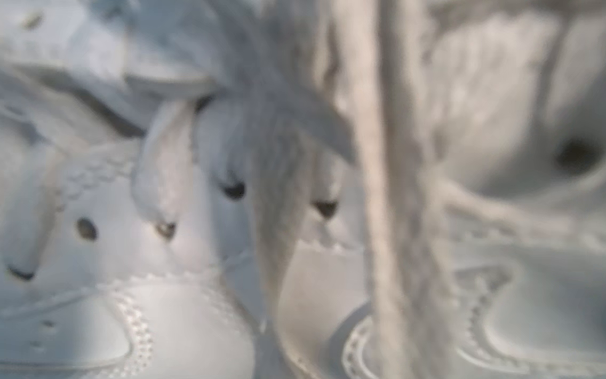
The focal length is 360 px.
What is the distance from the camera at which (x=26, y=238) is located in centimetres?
6.1

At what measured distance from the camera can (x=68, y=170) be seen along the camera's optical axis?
2.39 inches

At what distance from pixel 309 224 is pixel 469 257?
24 millimetres

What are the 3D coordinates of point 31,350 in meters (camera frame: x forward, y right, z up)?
(0.069, -0.056, -0.031)

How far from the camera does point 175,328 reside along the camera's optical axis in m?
0.066

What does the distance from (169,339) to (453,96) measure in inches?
2.46

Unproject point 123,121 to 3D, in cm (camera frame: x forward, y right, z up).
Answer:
(6.1, -3.1, 1.1)

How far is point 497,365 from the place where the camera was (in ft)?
0.208

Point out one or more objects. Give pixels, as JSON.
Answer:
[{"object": "lace", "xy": [276, 306]}]

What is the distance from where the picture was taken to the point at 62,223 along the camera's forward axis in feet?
0.204

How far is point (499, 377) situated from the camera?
65 mm

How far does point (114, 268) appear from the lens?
0.206 ft

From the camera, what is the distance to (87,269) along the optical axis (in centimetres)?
6.3

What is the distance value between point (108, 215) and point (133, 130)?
0.048 ft

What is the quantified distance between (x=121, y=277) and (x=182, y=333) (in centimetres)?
1.5
